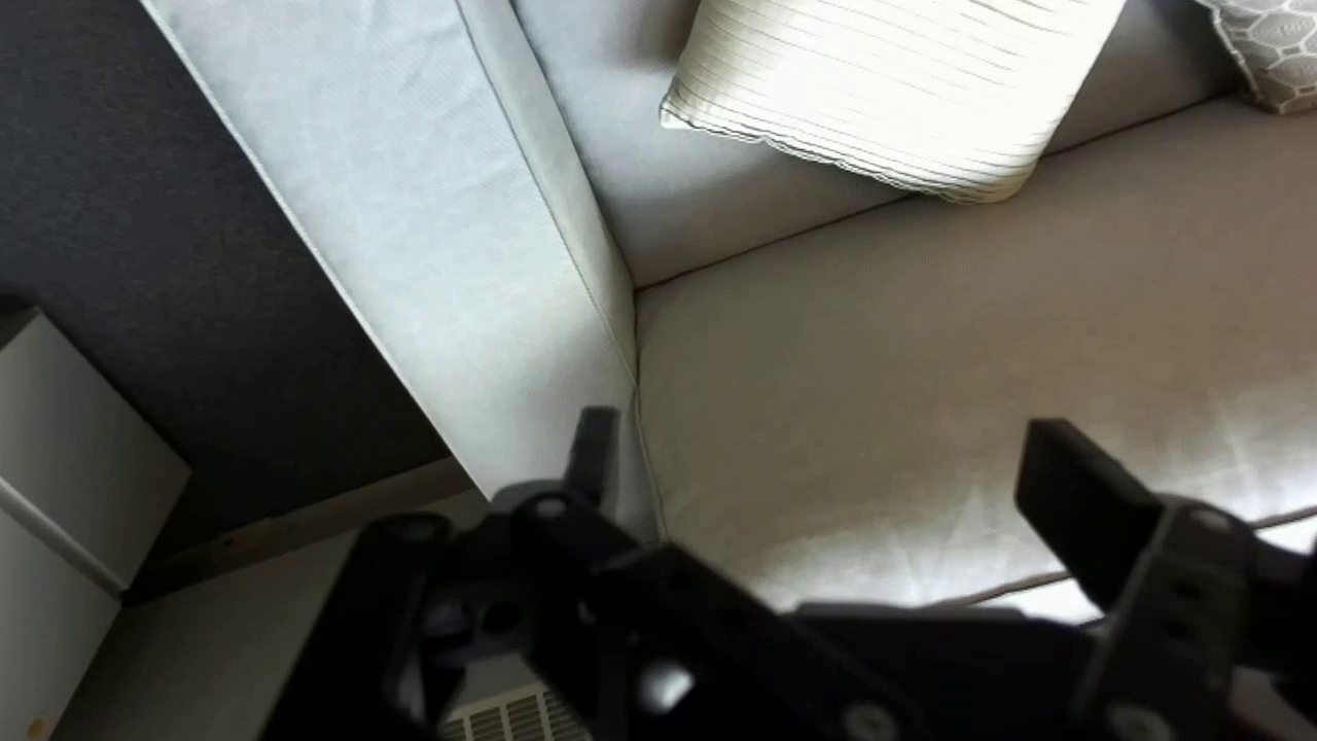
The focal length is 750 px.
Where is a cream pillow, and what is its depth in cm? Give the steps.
Position in the image: (895, 93)
Edge pixels: (663, 101), (1072, 101)
Size in pixels = 1072 - 663 = 409 px
Physical size ≈ 39.5 cm
Depth = focal length * physical size / size in pixels = 750 * 39.5 / 409 = 72.4 cm
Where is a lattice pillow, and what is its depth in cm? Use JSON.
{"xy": [1276, 45], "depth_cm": 72.6}
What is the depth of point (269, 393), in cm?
140.5
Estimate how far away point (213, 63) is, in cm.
62.9
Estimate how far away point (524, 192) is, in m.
0.716
